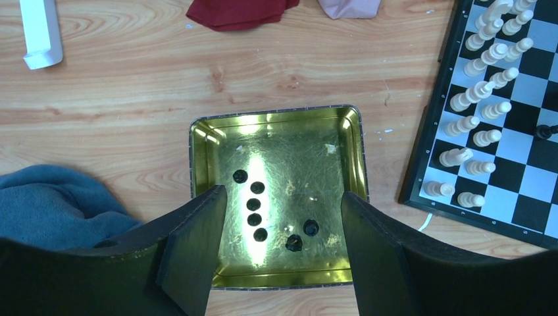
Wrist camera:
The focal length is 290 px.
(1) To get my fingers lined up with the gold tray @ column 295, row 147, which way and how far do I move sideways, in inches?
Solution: 0.5 inches right.
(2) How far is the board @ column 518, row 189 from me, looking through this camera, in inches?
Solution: 11.5 inches.
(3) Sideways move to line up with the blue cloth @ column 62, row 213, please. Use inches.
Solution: 8.5 inches left.
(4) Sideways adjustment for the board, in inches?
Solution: 9.5 inches right.
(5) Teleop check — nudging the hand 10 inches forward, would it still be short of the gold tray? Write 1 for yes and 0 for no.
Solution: 0
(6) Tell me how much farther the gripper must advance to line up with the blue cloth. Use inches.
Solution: 2.0 inches.
